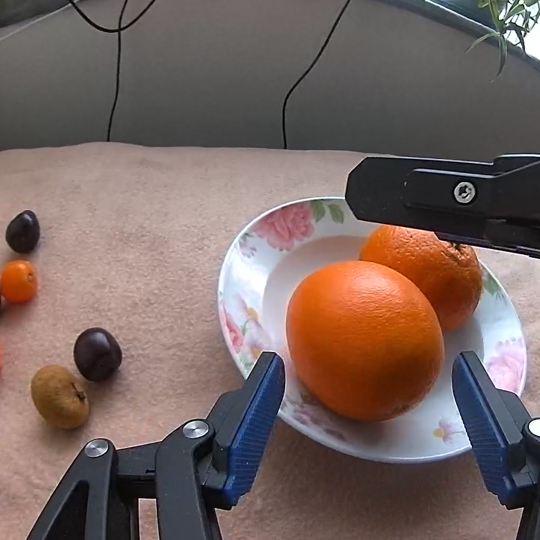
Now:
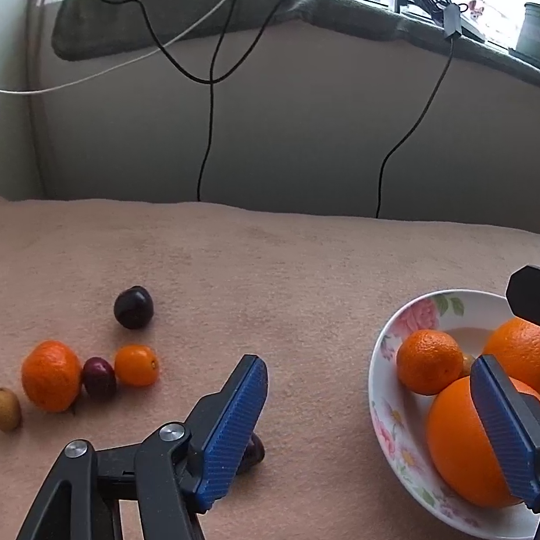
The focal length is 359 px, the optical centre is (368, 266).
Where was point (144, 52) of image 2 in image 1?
[57, 9]
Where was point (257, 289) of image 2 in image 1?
[137, 209]
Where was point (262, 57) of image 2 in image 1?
[167, 6]
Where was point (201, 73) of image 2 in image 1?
[109, 23]
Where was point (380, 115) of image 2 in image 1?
[281, 55]
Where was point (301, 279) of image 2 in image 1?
[181, 199]
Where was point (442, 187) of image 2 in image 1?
[350, 126]
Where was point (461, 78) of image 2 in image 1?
[364, 17]
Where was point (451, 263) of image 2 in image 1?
[344, 184]
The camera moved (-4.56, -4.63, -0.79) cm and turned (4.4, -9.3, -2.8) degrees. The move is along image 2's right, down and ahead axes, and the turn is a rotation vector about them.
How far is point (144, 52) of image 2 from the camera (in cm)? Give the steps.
Match in image 1: (57, 9)
Lens distortion: too large to triangulate
Estimated depth ~ 28.7 cm
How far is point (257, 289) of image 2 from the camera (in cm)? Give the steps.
Match in image 1: (137, 209)
Lens distortion: too large to triangulate
Estimated depth ~ 24.8 cm
